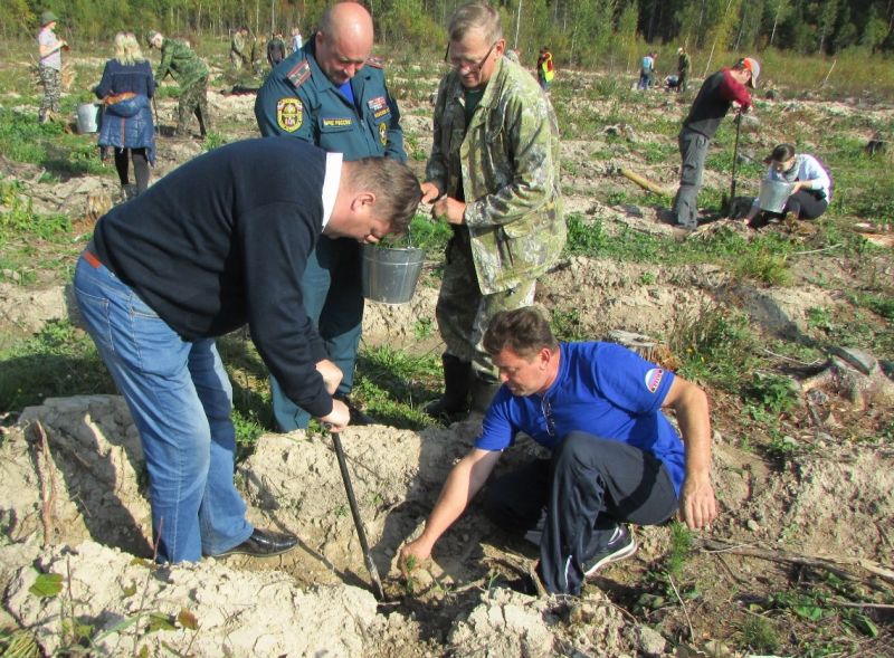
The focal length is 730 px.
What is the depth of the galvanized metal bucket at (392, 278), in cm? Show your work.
Endpoints: (361, 265), (422, 265)
Actual size ≈ 28.6 cm
Size in the image = 422 - 361 = 61 px
Distance from the camera = focal length · actual size / size in the image = 730 · 28.6 / 61 = 342.3 cm
